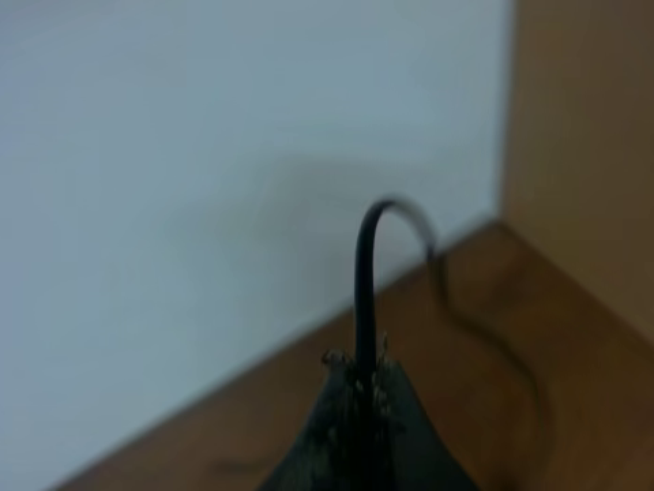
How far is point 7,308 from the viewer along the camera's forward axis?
292mm

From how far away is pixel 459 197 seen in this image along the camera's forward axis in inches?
18.76

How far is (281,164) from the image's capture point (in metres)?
0.333

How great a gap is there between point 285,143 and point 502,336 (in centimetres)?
27.9

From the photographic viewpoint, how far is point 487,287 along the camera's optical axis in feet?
1.520

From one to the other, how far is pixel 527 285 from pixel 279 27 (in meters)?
0.350

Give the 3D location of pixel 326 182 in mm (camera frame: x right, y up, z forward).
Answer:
(0, 52, 366)

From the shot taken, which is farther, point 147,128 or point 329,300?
point 329,300

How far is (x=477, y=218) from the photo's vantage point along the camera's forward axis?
0.520m

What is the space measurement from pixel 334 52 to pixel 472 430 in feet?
1.067

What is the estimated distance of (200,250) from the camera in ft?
1.126

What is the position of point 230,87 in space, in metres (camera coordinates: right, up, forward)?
(-0.059, 0.098, 0.279)

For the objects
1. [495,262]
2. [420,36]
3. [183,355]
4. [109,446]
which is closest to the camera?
[420,36]

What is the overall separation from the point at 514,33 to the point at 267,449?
416 millimetres

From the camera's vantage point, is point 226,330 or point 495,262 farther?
point 495,262

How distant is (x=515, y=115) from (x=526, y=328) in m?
0.205

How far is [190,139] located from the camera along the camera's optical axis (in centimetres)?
28.6

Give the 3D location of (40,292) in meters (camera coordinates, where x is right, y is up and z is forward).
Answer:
(-0.185, -0.030, 0.298)

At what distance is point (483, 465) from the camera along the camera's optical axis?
0.357 metres

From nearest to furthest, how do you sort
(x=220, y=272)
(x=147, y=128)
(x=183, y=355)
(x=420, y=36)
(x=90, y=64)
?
(x=90, y=64) < (x=147, y=128) < (x=420, y=36) < (x=220, y=272) < (x=183, y=355)

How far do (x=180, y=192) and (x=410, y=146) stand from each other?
0.200 m

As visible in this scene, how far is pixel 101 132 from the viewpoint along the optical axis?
0.257 m

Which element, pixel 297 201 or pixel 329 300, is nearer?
pixel 297 201
